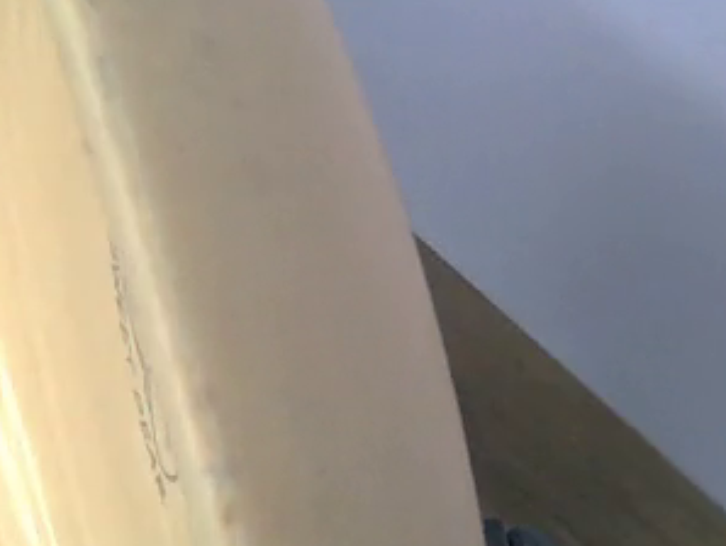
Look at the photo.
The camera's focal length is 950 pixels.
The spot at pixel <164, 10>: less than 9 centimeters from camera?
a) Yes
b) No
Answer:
a) Yes
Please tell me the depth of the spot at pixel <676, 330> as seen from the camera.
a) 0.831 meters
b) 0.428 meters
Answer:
b) 0.428 meters
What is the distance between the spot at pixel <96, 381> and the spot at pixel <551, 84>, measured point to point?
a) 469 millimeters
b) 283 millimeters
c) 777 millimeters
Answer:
b) 283 millimeters
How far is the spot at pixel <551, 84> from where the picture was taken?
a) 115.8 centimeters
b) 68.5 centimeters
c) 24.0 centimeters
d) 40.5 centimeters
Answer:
d) 40.5 centimeters
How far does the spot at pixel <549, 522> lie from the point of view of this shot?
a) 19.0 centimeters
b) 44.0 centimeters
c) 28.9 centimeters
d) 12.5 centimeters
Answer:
b) 44.0 centimeters
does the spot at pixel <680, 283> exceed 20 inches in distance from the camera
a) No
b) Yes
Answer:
a) No
